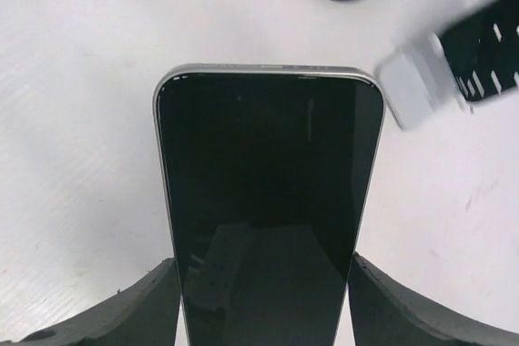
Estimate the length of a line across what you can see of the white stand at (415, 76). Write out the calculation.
Physical size ≈ 6.6 cm
Edges: (401, 48), (433, 112)
Size in the image = sqrt((433 - 401)^2 + (112 - 48)^2) = 72 px
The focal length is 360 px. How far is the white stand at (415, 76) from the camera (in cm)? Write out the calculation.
Depth = focal length * physical size / size in the image = 360 * 6.6 / 72 = 33.0 cm
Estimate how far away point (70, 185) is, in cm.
23.0
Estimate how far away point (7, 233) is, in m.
0.218
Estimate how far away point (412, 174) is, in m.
0.338
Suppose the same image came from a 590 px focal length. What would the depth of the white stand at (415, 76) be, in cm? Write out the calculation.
Depth = focal length * physical size / size in the image = 590 * 6.6 / 72 = 54.1 cm
